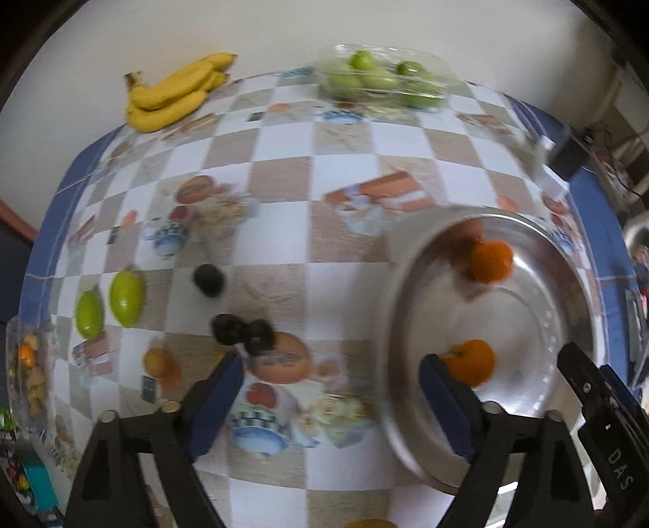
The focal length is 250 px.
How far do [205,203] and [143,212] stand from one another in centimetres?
9.7

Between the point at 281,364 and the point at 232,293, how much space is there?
73mm

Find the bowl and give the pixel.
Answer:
[576,284]

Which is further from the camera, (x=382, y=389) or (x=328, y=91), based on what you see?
(x=328, y=91)

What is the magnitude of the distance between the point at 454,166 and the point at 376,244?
5.54 inches

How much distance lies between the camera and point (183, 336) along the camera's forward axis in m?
0.19

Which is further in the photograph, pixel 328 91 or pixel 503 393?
pixel 328 91

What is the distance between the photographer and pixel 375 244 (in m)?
0.20

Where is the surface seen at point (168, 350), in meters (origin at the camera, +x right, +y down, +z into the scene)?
(-0.144, 0.058, 0.186)

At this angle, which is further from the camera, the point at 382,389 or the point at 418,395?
the point at 418,395

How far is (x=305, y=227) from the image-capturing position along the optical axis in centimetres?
21.3

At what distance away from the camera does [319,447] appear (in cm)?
15.9

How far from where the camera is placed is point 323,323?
188mm

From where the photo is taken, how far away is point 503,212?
17.4 centimetres

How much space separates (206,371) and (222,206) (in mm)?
156

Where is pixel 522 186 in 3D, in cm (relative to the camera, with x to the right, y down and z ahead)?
(23.9, -12.3, 22.1)

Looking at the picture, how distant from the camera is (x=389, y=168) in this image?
8.99 inches

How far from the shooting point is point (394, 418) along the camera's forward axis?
0.14 meters
